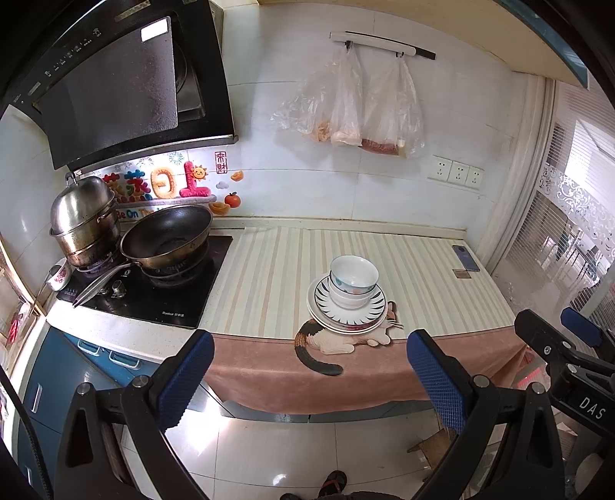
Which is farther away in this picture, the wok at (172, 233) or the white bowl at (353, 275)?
The wok.

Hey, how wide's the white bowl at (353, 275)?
11.1 cm.

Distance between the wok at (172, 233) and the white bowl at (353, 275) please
58.2 cm.

